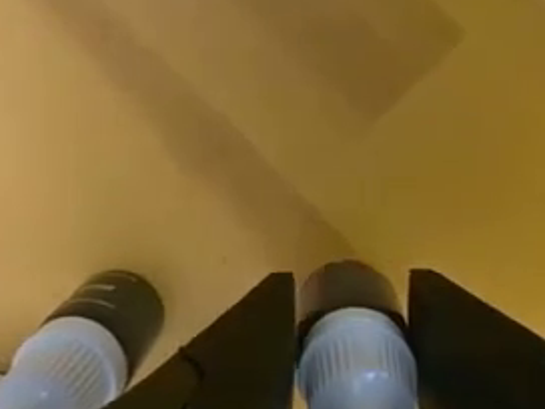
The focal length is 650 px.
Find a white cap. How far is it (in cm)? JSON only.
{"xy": [63, 381], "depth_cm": 9.7}
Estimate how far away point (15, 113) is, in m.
0.128
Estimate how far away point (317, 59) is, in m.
0.122
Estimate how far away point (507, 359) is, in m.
0.074
